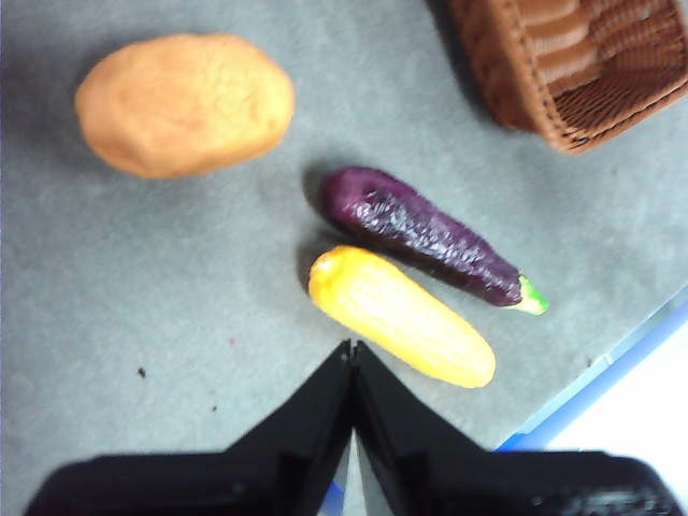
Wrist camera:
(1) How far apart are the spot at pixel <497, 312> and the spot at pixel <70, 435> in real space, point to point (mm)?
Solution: 254
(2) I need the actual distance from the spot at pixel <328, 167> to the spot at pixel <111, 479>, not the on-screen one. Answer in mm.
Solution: 239
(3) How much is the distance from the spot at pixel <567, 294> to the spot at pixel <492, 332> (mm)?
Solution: 78
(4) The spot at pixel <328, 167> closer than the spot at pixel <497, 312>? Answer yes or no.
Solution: yes
